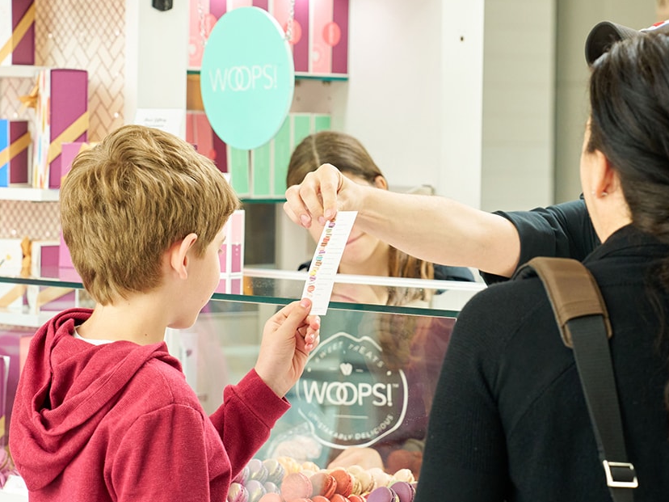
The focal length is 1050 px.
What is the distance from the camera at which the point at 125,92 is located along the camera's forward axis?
378 cm

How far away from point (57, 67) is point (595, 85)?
316 cm

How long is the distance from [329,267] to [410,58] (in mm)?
3068

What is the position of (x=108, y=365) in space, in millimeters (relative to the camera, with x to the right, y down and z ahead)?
(-338, 172, 1583)

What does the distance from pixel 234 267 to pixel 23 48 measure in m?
1.85

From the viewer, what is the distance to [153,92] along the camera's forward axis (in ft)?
12.4

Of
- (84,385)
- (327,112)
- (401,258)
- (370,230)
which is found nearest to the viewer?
(84,385)

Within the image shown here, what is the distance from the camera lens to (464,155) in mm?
4532

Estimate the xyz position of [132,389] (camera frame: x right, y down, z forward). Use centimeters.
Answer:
(-30, 20, 156)

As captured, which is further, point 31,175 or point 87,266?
point 31,175

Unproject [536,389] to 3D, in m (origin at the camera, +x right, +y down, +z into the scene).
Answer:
(0.22, 0.15, 1.16)

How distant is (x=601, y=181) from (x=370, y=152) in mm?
3528

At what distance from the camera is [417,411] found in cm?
214

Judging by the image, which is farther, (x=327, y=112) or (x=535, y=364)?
(x=327, y=112)

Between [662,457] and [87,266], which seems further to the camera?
[87,266]

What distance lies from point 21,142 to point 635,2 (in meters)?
3.48

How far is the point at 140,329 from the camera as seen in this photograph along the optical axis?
168 centimetres

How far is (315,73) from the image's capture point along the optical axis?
4.82 metres

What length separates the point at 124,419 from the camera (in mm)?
1525

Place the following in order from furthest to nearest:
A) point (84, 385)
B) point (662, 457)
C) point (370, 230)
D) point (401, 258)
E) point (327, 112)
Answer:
point (327, 112) > point (401, 258) > point (370, 230) > point (84, 385) > point (662, 457)

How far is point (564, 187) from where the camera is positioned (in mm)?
5720

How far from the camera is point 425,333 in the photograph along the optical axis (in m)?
2.05

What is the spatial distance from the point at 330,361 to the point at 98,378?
770mm
